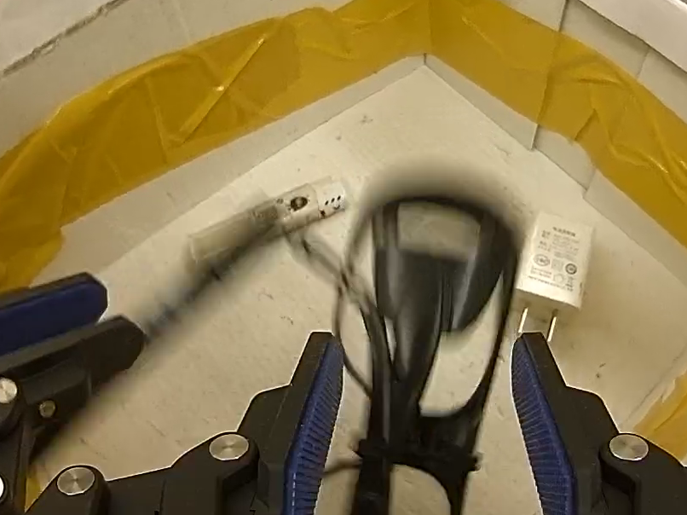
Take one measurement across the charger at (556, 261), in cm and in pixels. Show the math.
True size ~ 4.3 cm
Endpoints: (541, 317), (568, 219)
Apparent size = sqrt((568 - 541)**2 + (317 - 219)**2) = 102 px
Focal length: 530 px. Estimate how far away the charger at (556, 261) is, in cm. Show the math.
Distance from the camera = focal length * true size / apparent size = 530 * 4.3 / 102 = 22.3 cm
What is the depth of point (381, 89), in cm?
28.8
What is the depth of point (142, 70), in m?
0.179
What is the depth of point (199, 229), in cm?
24.0
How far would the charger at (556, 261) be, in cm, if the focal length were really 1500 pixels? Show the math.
Distance from the camera = focal length * true size / apparent size = 1500 * 4.3 / 102 = 63.2 cm
